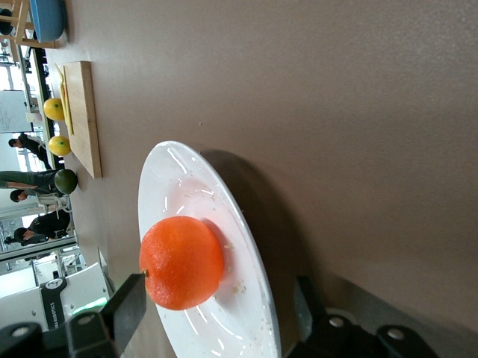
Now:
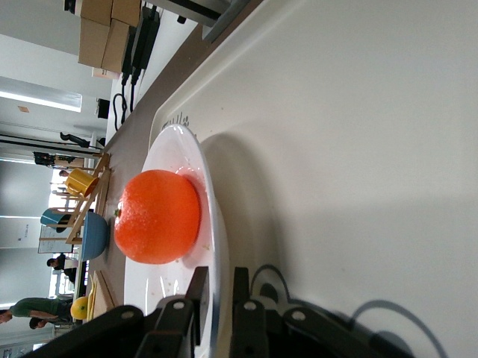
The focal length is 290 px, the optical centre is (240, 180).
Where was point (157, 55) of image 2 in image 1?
out of view
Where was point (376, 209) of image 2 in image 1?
out of view
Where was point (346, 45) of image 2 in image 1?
out of view
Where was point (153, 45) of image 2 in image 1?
out of view
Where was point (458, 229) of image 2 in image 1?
out of view
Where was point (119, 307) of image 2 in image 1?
on the gripper
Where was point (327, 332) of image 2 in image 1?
on the gripper
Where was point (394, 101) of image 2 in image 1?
out of view
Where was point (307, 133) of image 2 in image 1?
out of view
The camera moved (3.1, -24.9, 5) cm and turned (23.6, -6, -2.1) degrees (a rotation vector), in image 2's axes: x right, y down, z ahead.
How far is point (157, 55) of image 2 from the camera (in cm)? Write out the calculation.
Match in image 1: out of view, so can't triangulate
Depth ≈ 52.5 cm
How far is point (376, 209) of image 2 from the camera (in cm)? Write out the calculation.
Match in image 1: out of view, so can't triangulate
Depth ≈ 10.5 cm
